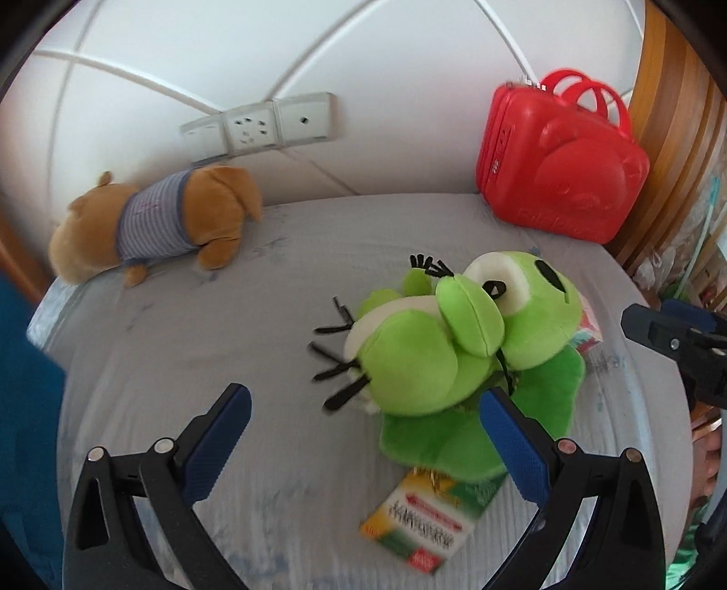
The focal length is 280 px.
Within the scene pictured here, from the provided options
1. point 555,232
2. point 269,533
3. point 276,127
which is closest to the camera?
point 269,533

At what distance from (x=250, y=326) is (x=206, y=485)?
0.851 ft

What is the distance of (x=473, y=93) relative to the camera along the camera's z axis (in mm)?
330

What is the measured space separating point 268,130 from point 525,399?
0.483 m

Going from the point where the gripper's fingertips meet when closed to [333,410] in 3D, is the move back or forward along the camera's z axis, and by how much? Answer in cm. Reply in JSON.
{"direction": "forward", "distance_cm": 4.2}

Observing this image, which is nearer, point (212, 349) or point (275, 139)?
point (212, 349)

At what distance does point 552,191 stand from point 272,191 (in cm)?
46.0

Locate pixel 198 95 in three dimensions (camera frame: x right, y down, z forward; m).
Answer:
(-0.251, -0.325, 0.277)

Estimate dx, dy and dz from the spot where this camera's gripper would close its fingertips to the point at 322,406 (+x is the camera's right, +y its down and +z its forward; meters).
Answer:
(-0.039, 0.062, 0.128)

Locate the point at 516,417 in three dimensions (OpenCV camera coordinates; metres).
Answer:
(0.054, 0.039, 0.082)

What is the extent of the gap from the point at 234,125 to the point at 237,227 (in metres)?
0.176

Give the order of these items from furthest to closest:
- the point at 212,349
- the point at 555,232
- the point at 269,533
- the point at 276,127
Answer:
the point at 555,232 > the point at 276,127 > the point at 212,349 > the point at 269,533

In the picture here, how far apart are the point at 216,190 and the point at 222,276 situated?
0.120 m

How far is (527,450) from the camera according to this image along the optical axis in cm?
6.8

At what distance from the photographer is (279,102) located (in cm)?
32.0

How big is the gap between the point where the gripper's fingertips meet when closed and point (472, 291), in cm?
8.9

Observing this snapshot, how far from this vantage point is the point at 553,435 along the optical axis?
0.169 m

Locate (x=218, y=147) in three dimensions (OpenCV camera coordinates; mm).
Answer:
(-235, -261, 355)

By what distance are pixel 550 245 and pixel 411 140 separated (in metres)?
0.296

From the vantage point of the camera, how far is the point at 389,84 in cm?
32.0

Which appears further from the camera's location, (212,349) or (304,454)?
(212,349)

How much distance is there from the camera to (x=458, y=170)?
45.5 cm

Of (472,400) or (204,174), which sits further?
(204,174)

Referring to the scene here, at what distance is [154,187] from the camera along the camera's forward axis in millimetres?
296

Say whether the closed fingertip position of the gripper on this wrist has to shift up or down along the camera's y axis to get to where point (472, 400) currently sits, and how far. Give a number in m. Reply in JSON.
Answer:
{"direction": "down", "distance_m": 0.047}

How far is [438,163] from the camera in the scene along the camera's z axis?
0.442 meters

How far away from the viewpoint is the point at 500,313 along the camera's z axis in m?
0.171
